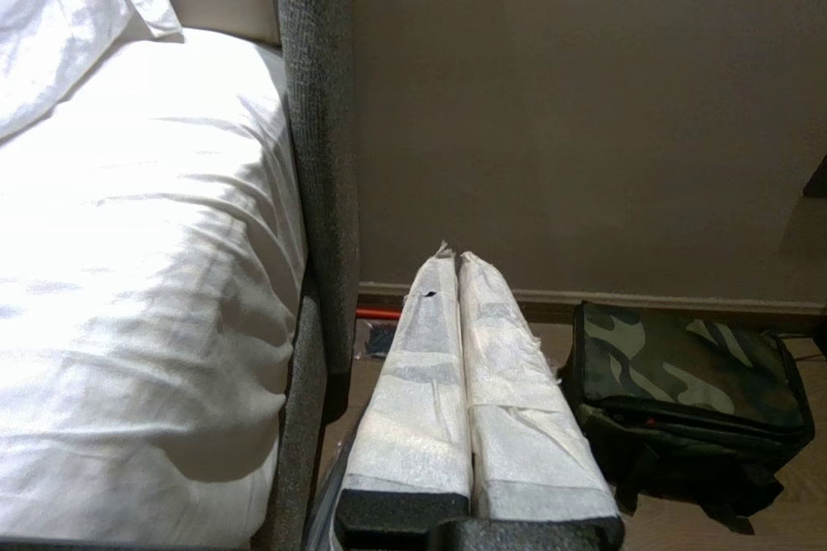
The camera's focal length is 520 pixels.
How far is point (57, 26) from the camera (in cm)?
42.5
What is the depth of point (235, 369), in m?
0.38
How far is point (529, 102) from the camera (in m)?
0.77
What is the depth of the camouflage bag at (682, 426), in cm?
81.1
